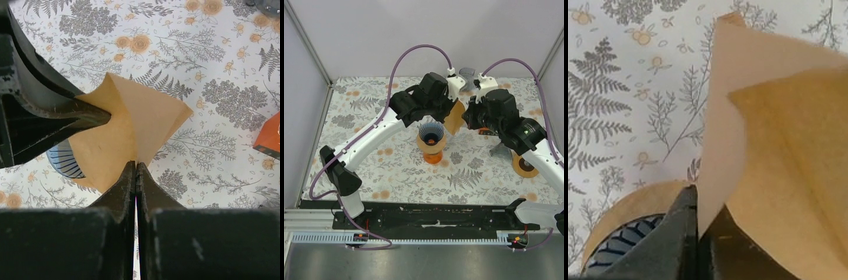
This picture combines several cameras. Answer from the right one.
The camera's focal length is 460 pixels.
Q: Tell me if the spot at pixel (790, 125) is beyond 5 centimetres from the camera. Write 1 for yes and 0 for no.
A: 1
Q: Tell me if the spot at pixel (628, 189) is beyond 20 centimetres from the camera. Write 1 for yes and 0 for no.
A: 1
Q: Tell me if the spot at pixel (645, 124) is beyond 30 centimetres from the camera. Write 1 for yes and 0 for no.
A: 1
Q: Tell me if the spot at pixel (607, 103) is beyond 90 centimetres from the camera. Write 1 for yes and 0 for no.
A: 0
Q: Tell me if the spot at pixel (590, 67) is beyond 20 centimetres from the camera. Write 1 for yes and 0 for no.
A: 1
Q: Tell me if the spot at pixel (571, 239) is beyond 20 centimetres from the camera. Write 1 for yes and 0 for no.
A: 1
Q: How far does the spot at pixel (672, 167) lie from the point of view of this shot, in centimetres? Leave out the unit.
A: 42.5
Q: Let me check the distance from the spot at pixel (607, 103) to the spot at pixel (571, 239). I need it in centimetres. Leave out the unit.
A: 13.0
